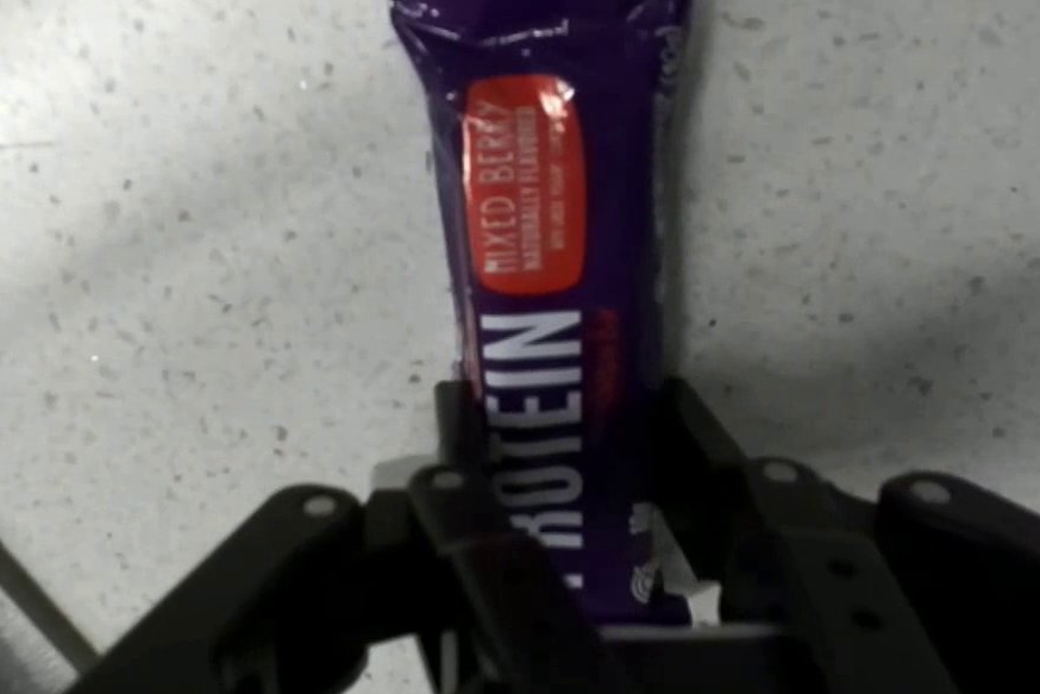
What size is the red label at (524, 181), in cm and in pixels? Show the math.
Real span ~ 3.4 cm
Opposite edges: (516, 75), (533, 294)
Span in the image = sqrt((533 - 516)**2 + (294 - 75)**2) = 220 px
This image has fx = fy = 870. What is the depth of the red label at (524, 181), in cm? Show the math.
Distance from the camera = focal length * real span / span in the image = 870 * 3.4 / 220 = 13.4 cm
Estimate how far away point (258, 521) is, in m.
0.117
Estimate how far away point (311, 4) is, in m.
0.152
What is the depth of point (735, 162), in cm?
15.3
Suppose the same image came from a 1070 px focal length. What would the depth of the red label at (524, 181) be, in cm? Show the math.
Distance from the camera = focal length * real span / span in the image = 1070 * 3.4 / 220 = 16.5 cm
